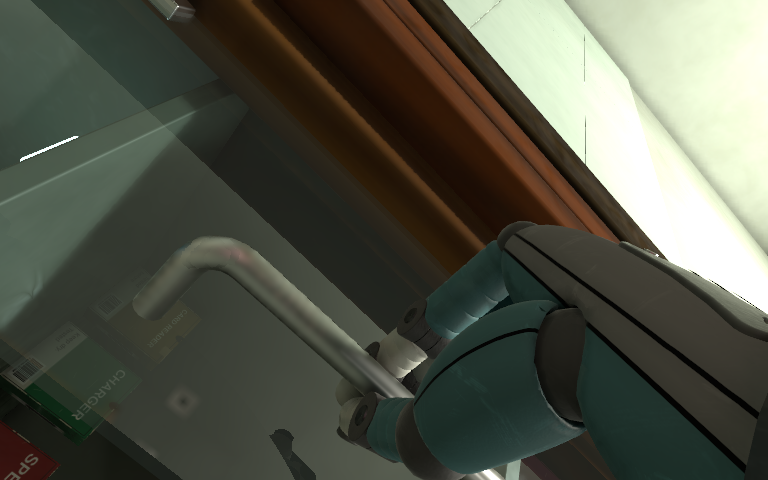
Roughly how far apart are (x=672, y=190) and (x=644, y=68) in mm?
651

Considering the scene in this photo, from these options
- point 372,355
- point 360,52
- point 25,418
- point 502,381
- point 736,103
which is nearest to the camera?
point 502,381

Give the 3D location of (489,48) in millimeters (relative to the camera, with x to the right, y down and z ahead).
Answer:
(131, -237, 559)

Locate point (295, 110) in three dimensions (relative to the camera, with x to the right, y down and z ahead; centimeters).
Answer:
(-7.2, -10.6, 36.9)

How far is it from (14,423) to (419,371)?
0.932 metres

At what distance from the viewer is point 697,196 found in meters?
1.168

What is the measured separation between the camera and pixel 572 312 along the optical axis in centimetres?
7.7

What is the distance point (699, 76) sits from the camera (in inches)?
53.87

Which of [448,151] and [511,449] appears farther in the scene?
[448,151]

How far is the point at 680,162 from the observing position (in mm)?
1295

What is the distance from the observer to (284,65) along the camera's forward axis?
1.149 ft

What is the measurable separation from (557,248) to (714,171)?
177.2cm

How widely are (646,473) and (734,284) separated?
3.450ft

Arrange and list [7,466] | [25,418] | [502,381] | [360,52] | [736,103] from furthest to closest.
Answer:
[736,103] > [25,418] > [7,466] > [360,52] > [502,381]

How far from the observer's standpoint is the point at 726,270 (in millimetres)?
899

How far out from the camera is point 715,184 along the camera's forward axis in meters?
1.515

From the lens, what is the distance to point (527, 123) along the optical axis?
444 mm

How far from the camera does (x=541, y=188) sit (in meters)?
0.395

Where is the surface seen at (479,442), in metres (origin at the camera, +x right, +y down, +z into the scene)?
(0.017, 0.037, 0.081)

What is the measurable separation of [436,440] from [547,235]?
49mm

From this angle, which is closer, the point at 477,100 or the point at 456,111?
the point at 456,111

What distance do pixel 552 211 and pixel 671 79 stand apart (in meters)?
1.343

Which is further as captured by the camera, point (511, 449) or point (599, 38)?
point (599, 38)
